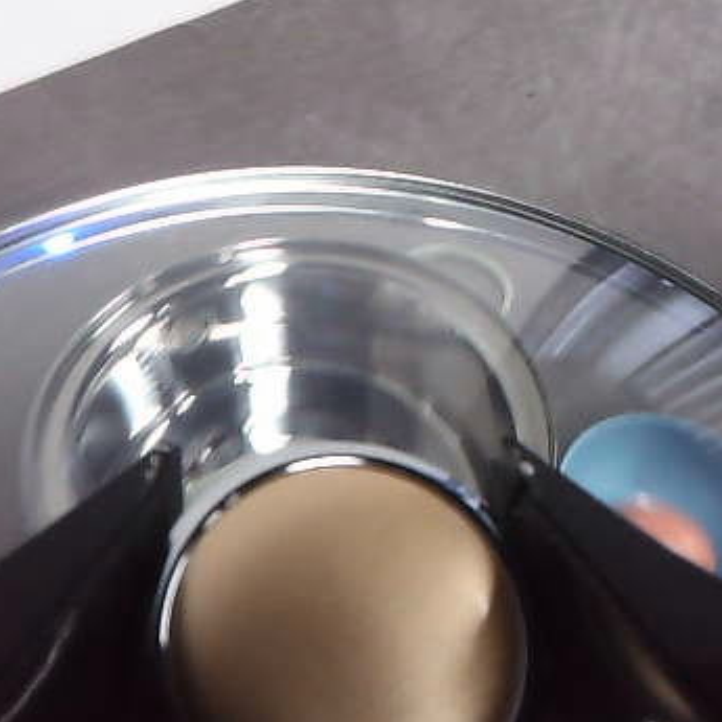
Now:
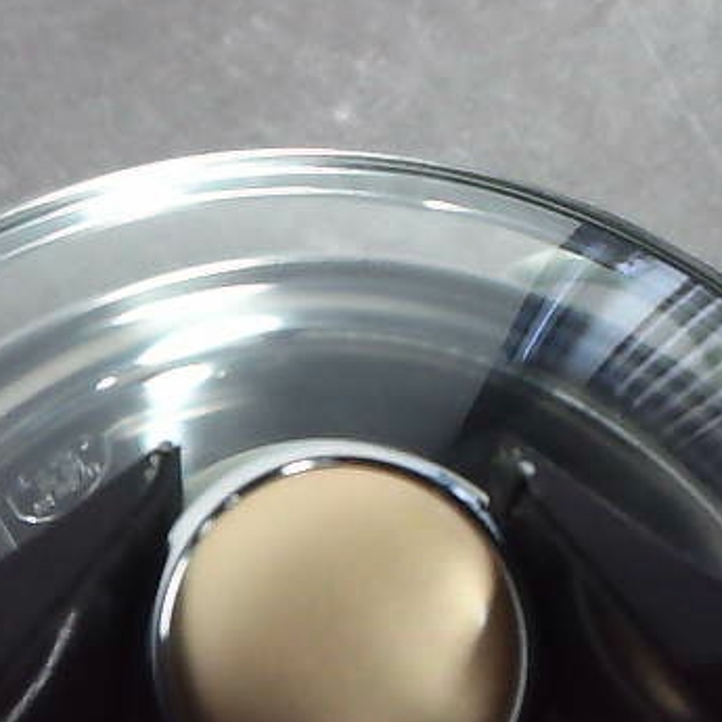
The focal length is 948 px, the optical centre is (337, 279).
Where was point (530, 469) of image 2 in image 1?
on the gripper
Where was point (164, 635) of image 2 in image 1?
moved
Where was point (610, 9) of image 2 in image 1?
[545, 118]
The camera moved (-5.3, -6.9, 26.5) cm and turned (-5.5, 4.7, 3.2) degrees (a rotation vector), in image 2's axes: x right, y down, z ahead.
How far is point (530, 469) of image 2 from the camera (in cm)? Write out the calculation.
In image 1: it moves with the camera, so can't triangulate
Depth by eye ≈ 11.8 cm
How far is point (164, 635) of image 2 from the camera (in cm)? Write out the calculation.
In image 1: it moved, so can't triangulate
Depth by eye ≈ 9.7 cm
